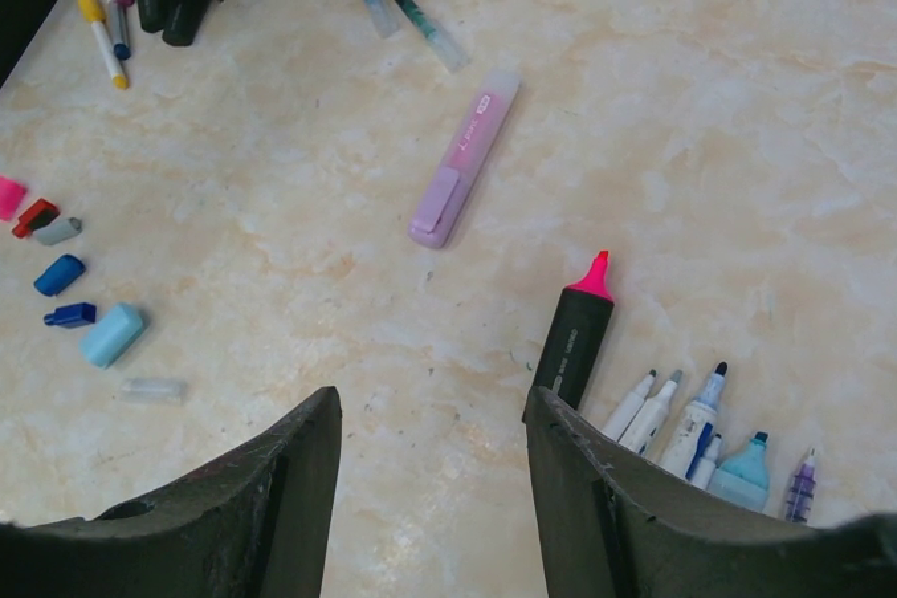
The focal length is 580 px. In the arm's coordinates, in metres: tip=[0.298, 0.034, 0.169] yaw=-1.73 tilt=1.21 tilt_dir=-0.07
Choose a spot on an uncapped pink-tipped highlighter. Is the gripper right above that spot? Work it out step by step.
Uncapped pink-tipped highlighter: pixel (577, 338)
Going straight down, the gripper lands at: (511, 458)
Offset right in the image ≈ 0.037 m
Offset up in the image ≈ 0.057 m
Image right, in the arm's axes = (cos(yaw), sin(yaw)) = (cos(-1.73), sin(-1.73)) = (-0.159, -0.987)
Image up, in the arm's axes = (-sin(yaw), cos(yaw)) = (0.987, -0.159)
Move = offset right × image right + offset up × image up = 0.037 × (-0.159, -0.987) + 0.057 × (0.987, -0.159) = (0.050, -0.046) m
Target = tip + move = (0.298, 0.034) + (0.050, -0.046) = (0.348, -0.012) m
Distance to move = √(0.050² + (-0.046)²) = 0.068 m
Lined up (within 0.02 m)? 0.068 ≥ 0.02, so no
